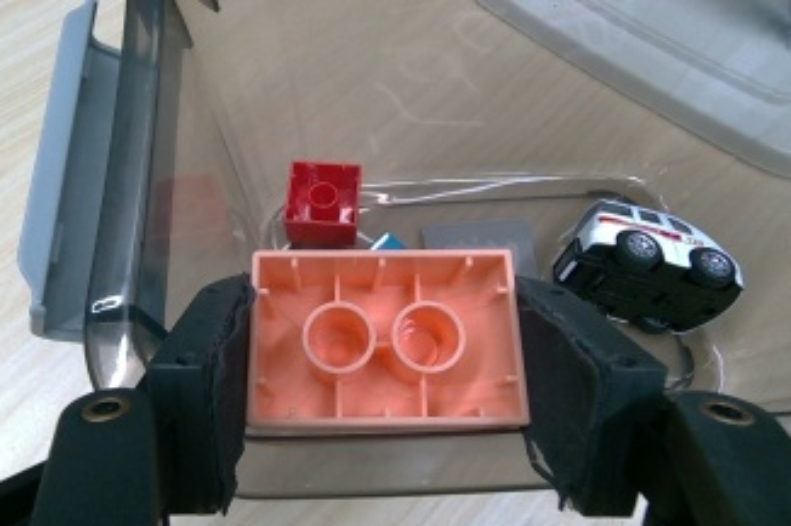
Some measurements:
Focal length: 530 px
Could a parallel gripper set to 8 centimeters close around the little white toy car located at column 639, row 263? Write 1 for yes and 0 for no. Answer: 1
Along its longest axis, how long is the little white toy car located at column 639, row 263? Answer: 6.4 centimeters.
